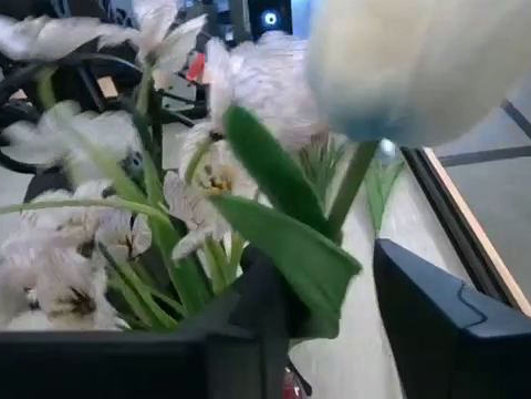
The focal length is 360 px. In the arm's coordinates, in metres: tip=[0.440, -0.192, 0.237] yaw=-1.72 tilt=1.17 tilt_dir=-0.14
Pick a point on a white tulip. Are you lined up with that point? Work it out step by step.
White tulip: pixel (417, 61)
Going straight down, the gripper lands at: (344, 257)
Offset right in the picture ≈ 0.010 m
Offset up in the picture ≈ -0.002 m
Picture right, in the arm's axes = (cos(yaw), sin(yaw)) = (cos(-1.72), sin(-1.72)) = (-0.149, -0.989)
Picture up, in the arm's axes = (-sin(yaw), cos(yaw)) = (0.989, -0.149)
Move = offset right × picture right + offset up × picture up = 0.010 × (-0.149, -0.989) + (-0.002) × (0.989, -0.149) = (-0.003, -0.010) m
Goal = tip + move = (0.440, -0.192) + (-0.003, -0.010) = (0.437, -0.202) m
Distance to move = √((-0.003)² + (-0.010)²) = 0.010 m
Lined up (within 0.02 m)? 0.010 < 0.02, so yes
